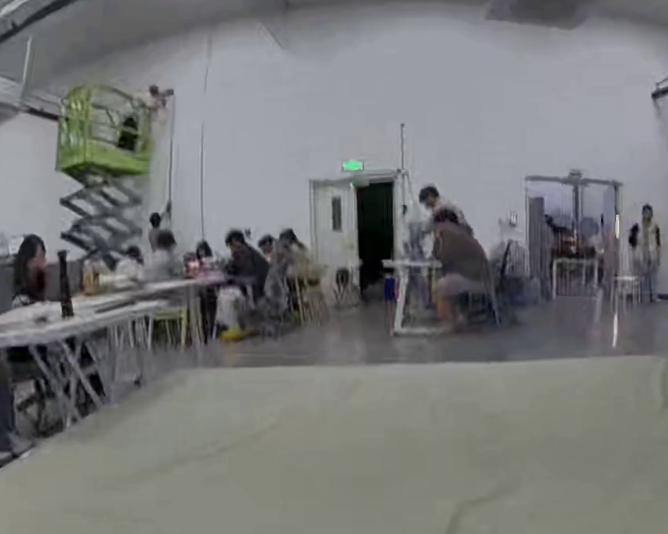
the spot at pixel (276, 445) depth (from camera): 0.82m.
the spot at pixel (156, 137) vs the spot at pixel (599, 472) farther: The spot at pixel (156, 137).
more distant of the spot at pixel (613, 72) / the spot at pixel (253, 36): The spot at pixel (253, 36).
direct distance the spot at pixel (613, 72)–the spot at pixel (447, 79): 2.90m.
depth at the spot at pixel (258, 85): 7.49m.
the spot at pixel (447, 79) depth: 6.87m.
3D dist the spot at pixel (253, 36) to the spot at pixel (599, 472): 8.50m.
